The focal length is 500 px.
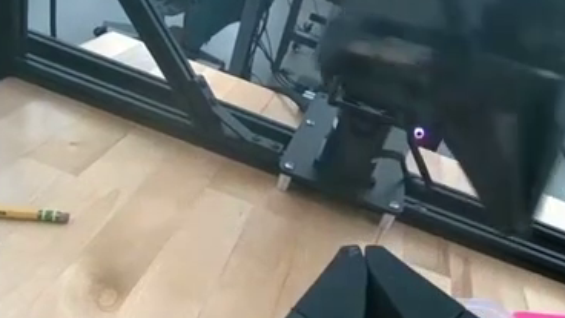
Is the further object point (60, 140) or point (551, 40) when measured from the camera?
point (60, 140)

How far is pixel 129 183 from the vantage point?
0.42 metres

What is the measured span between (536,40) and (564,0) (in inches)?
0.79

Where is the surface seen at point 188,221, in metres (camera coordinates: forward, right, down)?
(0.403, -0.075, 0.051)

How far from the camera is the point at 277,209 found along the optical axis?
449 millimetres

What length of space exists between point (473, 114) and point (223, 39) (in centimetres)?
172.4

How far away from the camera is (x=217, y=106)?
1.615ft

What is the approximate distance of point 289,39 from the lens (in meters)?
2.86

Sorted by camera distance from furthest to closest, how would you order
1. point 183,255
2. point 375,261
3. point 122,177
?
point 122,177 → point 183,255 → point 375,261

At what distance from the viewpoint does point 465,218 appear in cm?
49.6

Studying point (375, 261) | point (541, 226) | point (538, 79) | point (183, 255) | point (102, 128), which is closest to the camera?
point (375, 261)

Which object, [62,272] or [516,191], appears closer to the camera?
[516,191]

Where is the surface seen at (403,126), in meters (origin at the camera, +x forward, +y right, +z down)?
(0.478, 0.117, -0.031)

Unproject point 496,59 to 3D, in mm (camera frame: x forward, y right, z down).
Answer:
(221, 97, -45)

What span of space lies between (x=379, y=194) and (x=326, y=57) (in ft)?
0.84

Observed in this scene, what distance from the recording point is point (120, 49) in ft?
2.04

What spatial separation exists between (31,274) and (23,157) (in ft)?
0.42

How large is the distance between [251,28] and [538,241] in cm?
140.8

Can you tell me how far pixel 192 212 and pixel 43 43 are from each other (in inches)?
10.17

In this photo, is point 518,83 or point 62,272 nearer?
point 518,83

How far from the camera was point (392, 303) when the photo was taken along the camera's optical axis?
0.253 feet

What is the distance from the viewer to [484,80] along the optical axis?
22.4 cm

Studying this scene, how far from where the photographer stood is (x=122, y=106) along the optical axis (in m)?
0.50
